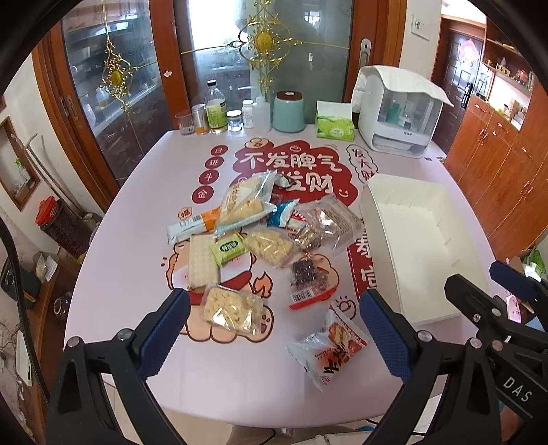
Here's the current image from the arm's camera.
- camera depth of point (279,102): 590 mm.
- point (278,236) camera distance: 377 mm.
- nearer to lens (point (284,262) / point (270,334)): Point (270,334).
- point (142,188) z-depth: 522 mm.
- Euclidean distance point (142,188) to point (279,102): 500 mm.
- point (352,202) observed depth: 473 mm.
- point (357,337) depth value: 279 mm.
